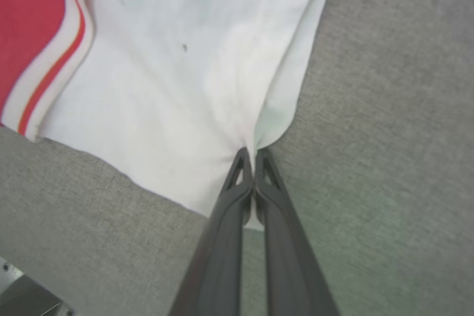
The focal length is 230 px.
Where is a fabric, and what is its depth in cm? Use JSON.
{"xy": [196, 59], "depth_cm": 10.3}
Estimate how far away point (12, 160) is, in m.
0.11
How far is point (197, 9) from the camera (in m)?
0.10
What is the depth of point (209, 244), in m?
0.06
